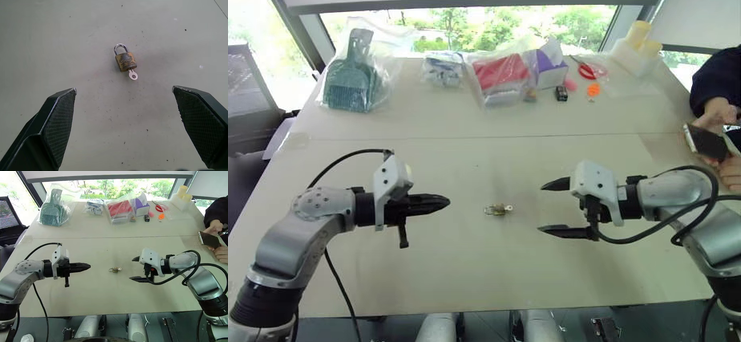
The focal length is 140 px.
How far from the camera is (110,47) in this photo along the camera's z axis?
21.3 centimetres

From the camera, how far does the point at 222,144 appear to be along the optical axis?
0.062 meters

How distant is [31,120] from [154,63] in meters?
0.179

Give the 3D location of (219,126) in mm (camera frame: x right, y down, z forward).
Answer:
(46, 18, 60)

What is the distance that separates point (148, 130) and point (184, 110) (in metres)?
0.083

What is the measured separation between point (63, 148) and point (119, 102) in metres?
0.113

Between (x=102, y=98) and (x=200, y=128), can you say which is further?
(x=102, y=98)

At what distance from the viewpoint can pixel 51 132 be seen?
0.063 meters

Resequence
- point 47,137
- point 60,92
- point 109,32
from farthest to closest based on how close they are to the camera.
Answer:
point 109,32, point 60,92, point 47,137

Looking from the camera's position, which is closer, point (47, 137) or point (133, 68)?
point (47, 137)

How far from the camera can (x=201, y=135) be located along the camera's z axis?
0.232 feet

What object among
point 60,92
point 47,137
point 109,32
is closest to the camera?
point 47,137

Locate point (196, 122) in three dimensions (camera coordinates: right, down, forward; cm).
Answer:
(4.5, 2.0, 7.5)

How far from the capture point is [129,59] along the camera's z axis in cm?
19.5

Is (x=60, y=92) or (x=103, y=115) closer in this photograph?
(x=60, y=92)

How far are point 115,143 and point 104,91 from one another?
0.213 feet

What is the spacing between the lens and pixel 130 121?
170 millimetres

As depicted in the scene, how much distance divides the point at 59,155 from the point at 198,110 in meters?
0.075

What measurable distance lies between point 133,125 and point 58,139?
11.4cm

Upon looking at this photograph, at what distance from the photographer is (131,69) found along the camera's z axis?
196mm

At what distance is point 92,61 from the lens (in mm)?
202

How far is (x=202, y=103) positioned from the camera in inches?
2.74

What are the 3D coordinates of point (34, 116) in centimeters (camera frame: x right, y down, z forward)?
(-3.6, 1.5, 6.5)
